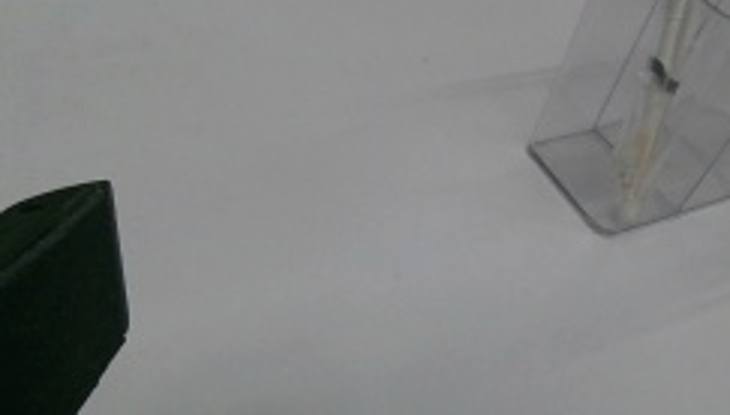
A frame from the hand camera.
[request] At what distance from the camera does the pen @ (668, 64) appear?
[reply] approx. 8.4 inches
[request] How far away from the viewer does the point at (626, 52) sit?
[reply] approx. 9.0 inches
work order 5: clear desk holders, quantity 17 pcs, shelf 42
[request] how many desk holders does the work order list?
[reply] 17 pcs
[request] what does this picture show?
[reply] a plain whitish surface with a clear plastic holder containing a thin pen-like item at the upper right, and a dark green-black object poking in at the lower left.
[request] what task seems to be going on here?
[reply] it's hard to be sure, but it may be putting something into the clear holder or taking it out.
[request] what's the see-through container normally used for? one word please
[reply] holding
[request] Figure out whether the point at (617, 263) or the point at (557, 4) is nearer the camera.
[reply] the point at (617, 263)
